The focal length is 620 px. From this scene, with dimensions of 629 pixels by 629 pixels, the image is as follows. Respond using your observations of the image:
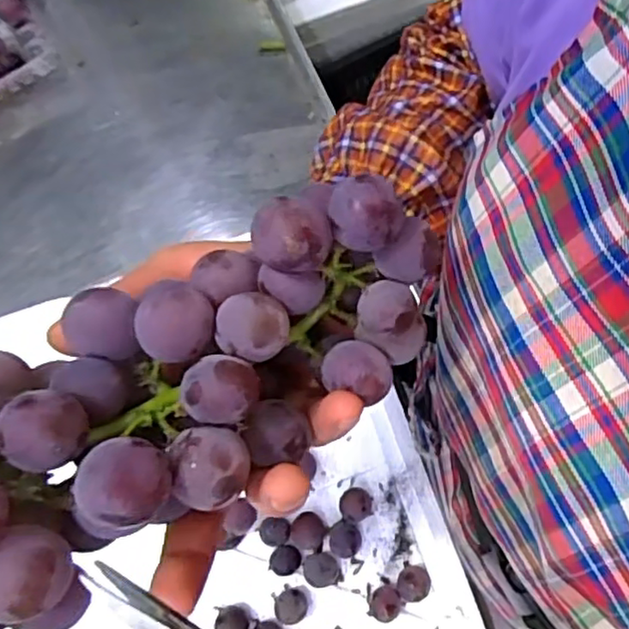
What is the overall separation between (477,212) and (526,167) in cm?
3.0

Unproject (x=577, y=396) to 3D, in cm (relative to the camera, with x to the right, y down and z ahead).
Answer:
(9.4, 2.9, 20.4)

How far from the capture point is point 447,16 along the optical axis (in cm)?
33.0

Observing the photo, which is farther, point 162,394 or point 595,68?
point 162,394

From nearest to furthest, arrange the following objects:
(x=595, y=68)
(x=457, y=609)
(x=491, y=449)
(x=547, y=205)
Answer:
(x=595, y=68) < (x=547, y=205) < (x=491, y=449) < (x=457, y=609)

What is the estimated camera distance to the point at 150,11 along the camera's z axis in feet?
2.171

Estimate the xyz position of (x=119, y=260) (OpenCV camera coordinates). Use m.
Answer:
(-0.159, -0.046, 0.575)

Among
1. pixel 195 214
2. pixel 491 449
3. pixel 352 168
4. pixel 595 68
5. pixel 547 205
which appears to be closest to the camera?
pixel 595 68

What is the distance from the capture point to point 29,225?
1.967 feet

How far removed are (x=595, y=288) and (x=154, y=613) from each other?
15.9 centimetres

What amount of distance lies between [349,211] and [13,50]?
0.589m

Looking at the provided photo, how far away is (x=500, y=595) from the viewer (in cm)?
33.4

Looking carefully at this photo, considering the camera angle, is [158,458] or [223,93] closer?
[158,458]

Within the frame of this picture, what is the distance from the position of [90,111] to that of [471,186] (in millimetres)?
489

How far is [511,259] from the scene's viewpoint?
217 mm

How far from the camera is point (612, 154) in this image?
17.9cm

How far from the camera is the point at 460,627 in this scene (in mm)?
402

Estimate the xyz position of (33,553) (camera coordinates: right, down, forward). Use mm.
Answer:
(-71, 63, 178)

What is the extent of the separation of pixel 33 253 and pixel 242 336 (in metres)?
0.449

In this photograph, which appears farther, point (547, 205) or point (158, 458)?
point (547, 205)

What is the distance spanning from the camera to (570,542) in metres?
0.212

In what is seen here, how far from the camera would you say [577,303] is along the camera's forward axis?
0.644 feet

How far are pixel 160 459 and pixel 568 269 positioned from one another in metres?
0.138
